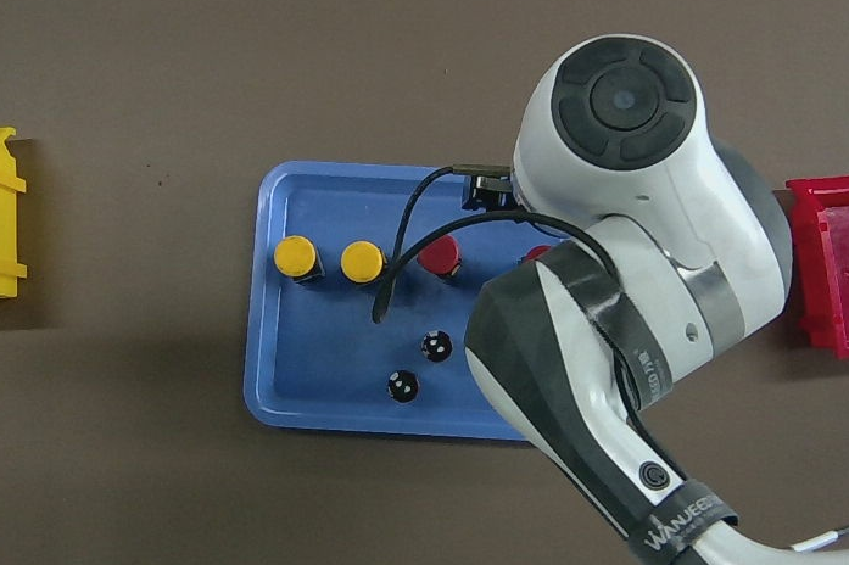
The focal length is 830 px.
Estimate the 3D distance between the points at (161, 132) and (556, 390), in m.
0.613
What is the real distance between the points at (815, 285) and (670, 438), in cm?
21.1
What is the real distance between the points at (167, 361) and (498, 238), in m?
0.359
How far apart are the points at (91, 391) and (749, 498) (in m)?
0.668
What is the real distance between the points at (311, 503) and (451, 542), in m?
0.145
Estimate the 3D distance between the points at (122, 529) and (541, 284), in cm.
58.3
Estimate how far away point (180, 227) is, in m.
0.863
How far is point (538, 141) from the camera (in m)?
0.421
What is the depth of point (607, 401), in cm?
41.4
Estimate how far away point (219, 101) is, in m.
0.880
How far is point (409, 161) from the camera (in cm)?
87.1
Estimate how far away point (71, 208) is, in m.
0.853
